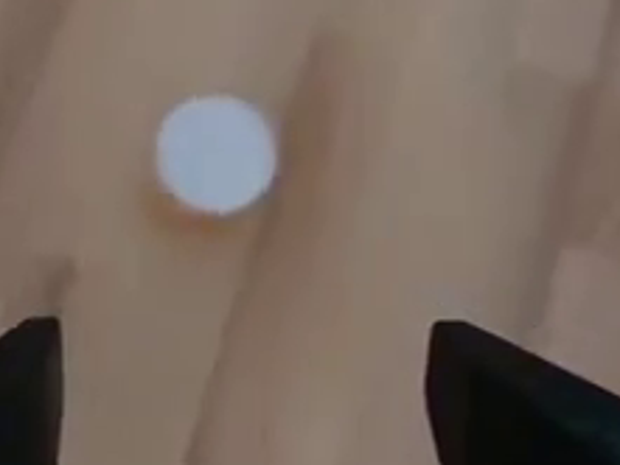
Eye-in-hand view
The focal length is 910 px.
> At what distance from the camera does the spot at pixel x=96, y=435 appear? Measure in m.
approx. 0.377 m
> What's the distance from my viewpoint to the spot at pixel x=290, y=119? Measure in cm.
approx. 41.8 cm
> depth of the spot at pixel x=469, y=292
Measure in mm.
approx. 428 mm
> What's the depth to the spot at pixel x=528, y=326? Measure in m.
approx. 0.433 m
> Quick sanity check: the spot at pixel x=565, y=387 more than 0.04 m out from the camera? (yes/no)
yes
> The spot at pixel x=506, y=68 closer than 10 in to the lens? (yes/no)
no
